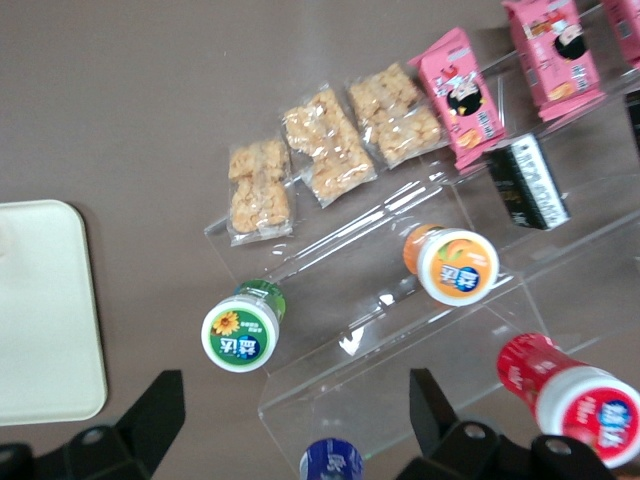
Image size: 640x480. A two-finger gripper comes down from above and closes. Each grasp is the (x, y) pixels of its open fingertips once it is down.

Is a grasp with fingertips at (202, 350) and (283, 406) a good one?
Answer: No

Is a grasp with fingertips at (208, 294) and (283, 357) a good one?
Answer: Yes

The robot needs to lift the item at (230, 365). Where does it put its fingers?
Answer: [[209, 295], [285, 352]]

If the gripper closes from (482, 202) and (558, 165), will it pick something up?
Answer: Yes

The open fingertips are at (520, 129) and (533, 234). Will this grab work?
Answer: Yes

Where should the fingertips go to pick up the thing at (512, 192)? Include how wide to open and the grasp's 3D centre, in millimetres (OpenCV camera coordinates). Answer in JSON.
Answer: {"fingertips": [[472, 175], [566, 190]], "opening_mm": 81, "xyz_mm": [164, -49, 322]}

